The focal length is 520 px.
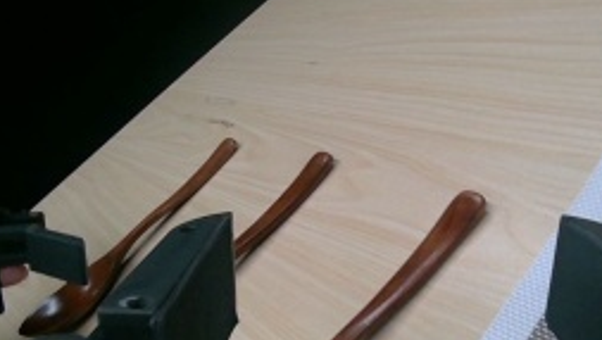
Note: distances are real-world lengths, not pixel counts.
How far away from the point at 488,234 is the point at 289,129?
0.627 ft

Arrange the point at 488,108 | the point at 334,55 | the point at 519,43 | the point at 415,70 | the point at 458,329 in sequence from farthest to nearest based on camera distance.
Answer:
1. the point at 334,55
2. the point at 415,70
3. the point at 519,43
4. the point at 488,108
5. the point at 458,329

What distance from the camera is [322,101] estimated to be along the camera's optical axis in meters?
0.372

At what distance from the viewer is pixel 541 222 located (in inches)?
7.67

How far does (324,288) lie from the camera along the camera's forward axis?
9.16 inches

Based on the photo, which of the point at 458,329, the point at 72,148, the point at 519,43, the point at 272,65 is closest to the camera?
the point at 458,329

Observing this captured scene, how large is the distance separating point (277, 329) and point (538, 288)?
11.4cm

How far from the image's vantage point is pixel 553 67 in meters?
0.261

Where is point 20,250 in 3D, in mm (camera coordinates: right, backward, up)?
(-147, -281, -43)

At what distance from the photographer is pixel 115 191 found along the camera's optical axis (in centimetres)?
45.6

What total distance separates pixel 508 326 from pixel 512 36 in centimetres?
19.5

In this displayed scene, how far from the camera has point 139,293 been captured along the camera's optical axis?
7.2 centimetres

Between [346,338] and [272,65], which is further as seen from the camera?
[272,65]

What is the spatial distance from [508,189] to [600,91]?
67 mm

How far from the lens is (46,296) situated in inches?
14.97

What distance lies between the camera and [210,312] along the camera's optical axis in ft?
0.284

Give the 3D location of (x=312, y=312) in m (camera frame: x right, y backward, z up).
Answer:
(0.005, -0.225, -0.063)

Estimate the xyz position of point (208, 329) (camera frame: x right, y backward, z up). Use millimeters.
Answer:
(-15, -85, -26)

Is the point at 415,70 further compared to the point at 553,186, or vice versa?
the point at 415,70

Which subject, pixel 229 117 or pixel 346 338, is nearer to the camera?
pixel 346 338

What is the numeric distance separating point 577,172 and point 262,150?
0.698ft

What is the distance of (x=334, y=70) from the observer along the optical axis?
15.76 inches

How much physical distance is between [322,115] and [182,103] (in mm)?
224
